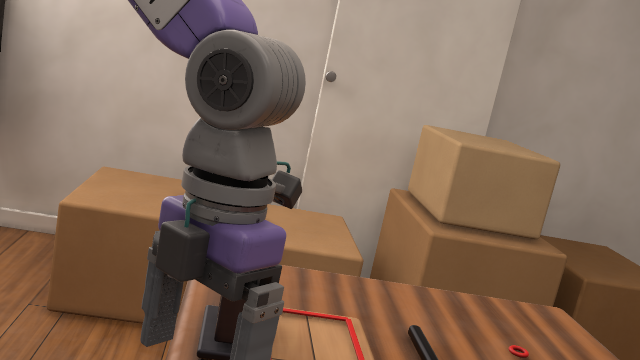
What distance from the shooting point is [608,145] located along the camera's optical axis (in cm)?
318.8

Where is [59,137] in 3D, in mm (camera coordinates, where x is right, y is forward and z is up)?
(-1244, 2892, 203)

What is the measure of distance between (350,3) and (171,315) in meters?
2.461

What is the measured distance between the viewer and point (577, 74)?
3.083 m

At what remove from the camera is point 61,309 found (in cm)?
219.3

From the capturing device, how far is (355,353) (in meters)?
0.656

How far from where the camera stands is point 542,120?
311.9cm

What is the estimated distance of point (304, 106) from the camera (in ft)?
9.769

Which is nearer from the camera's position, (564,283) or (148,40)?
(564,283)

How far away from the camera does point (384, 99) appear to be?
289.9 centimetres

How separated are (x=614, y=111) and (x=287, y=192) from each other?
3078 millimetres

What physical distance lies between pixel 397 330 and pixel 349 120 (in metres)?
2.189

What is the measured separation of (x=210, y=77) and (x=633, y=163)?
3.313 m

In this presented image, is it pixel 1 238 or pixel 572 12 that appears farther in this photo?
pixel 572 12

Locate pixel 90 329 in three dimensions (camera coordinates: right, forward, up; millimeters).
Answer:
(-809, 2134, -527)

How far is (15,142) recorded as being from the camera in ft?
9.436

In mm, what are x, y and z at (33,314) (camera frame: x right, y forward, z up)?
(-1020, 2155, -479)

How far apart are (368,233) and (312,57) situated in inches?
35.97

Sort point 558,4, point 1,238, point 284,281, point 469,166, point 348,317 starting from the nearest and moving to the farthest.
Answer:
point 348,317
point 284,281
point 469,166
point 1,238
point 558,4

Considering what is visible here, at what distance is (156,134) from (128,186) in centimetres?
53.6

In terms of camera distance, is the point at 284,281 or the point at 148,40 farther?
the point at 148,40

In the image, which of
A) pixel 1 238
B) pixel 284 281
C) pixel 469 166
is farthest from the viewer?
pixel 1 238

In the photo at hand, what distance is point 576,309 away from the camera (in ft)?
7.923
